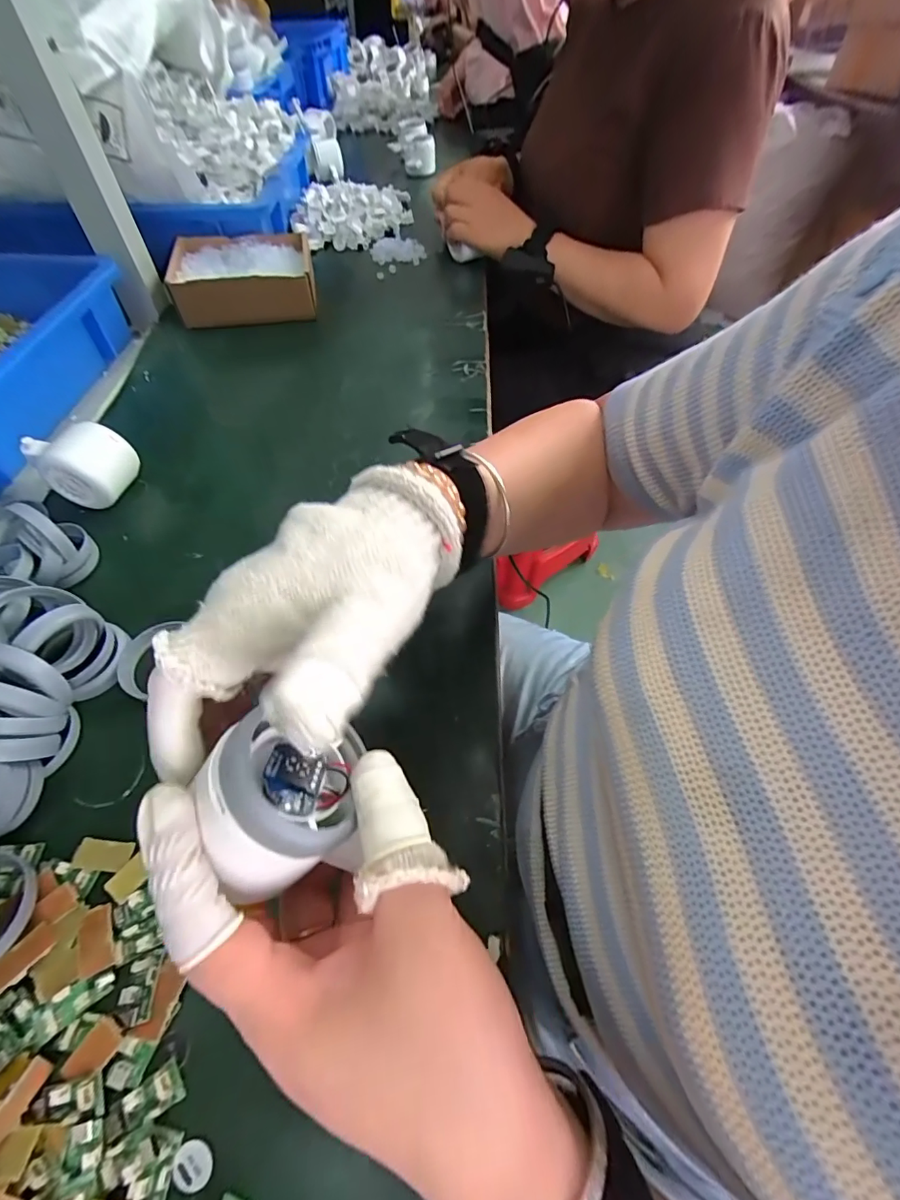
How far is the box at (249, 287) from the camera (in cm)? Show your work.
Edge pixels: (165, 284), (314, 273)
True size: about 19.4 cm
Size in pixels = sqrt((314 - 165)^2 + (284 - 273)^2) = 149 px
Focal length: about 470 px
Distance = focal length * true size / size in pixels = 470 * 19.4 / 149 = 61.2 cm
